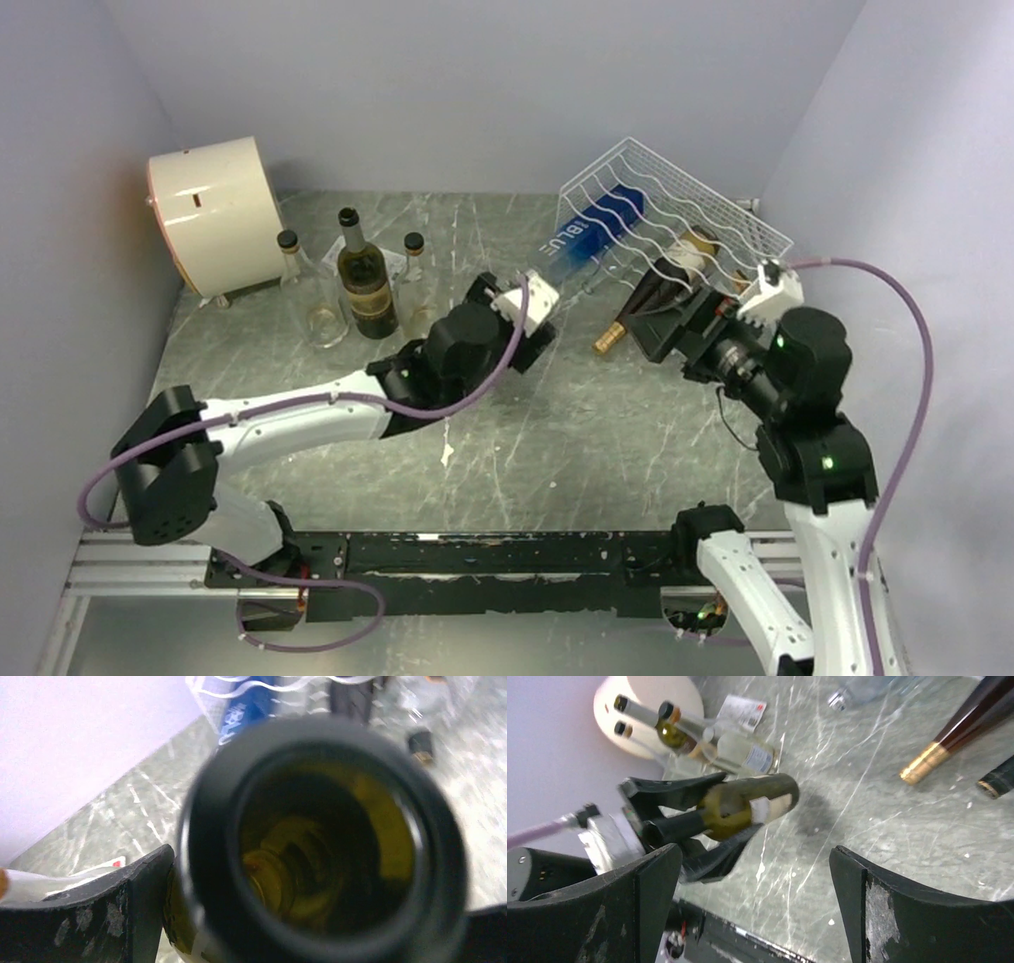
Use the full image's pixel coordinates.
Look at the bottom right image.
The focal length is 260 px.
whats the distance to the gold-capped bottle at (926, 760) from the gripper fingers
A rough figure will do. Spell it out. three hundred twenty millimetres
